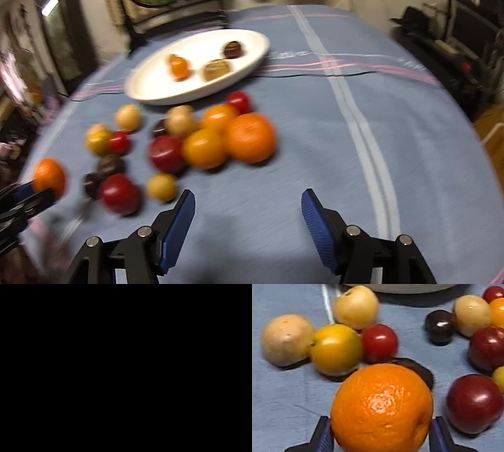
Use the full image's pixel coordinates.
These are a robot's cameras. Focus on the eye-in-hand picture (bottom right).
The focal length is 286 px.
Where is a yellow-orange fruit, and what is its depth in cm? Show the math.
Pixel: (335, 349)
Endpoints: (310, 346), (363, 355)
Apparent span = √((363 − 310)² + (355 − 346)²) = 54 px
Physical span ≈ 3.9 cm
Distance = focal length × physical span ÷ apparent span = 286 × 3.9 ÷ 54 = 20.7 cm
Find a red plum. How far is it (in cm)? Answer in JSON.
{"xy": [475, 402], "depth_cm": 17.2}
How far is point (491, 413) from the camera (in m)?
0.172
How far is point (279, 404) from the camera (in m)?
0.188
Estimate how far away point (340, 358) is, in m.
0.196
